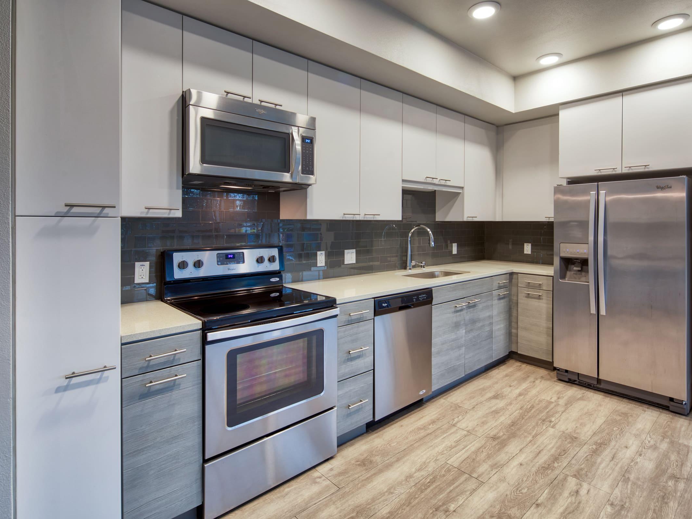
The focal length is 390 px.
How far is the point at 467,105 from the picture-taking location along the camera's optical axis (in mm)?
3353

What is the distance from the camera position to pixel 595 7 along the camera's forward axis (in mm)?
2440

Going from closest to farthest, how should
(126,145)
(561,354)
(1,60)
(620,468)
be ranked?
(1,60) → (126,145) → (620,468) → (561,354)

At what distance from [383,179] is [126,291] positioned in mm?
1802

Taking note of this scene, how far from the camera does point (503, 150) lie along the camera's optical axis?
403 centimetres

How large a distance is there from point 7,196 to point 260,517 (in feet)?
5.18

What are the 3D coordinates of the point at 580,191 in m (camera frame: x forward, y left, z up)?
(3.01, -1.79, 0.52)

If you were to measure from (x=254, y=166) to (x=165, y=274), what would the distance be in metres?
0.73

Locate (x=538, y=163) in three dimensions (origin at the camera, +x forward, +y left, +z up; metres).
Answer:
(3.78, -1.84, 0.92)

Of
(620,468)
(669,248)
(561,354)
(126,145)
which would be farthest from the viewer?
(561,354)

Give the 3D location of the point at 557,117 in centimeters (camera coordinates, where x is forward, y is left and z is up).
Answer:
(364, -195, 132)

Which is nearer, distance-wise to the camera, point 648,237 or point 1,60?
point 1,60

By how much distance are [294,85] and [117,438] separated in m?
1.97

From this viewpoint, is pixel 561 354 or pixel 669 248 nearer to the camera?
pixel 669 248

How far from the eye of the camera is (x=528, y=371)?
3465 millimetres

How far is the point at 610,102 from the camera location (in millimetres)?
3120

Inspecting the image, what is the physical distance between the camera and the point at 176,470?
1.61 metres

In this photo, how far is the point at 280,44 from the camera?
2.22 metres

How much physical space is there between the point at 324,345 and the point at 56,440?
1.16 m

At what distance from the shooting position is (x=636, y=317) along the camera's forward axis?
283 cm

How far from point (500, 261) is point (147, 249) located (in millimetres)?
3604

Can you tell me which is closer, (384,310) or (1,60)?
(1,60)

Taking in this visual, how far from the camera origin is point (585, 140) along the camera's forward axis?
326 centimetres
